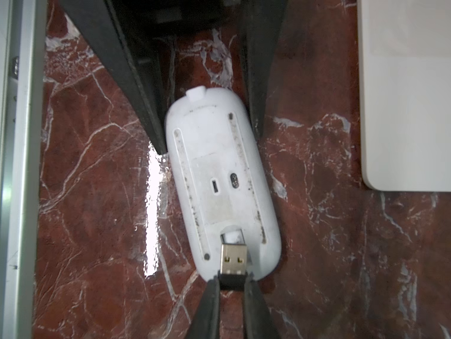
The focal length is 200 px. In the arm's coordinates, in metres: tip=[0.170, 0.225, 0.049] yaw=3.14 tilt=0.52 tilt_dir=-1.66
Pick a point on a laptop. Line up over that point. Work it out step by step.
Laptop: at (441, 50)
Going straight down, the gripper lands at: (232, 290)
Gap right in the picture ≈ 0.143 m
Gap up in the picture ≈ 0.133 m
Picture right, in the arm's axes = (cos(yaw), sin(yaw)) = (cos(3.14), sin(3.14)) = (-1.000, 0.002)
Picture up, in the arm's axes = (-sin(yaw), cos(yaw)) = (-0.002, -1.000)
Move = gap right · picture right + gap up · picture up = 0.143 · (-1.000, 0.002) + 0.133 · (-0.002, -1.000) = (-0.143, -0.133) m
New position = tip + move = (0.170, 0.225) + (-0.143, -0.133) = (0.027, 0.092) m
Length of the move = √((-0.143)² + (-0.133)²) = 0.195 m
Lined up before the move (within 0.02 m)? 0.195 ≥ 0.02, so no
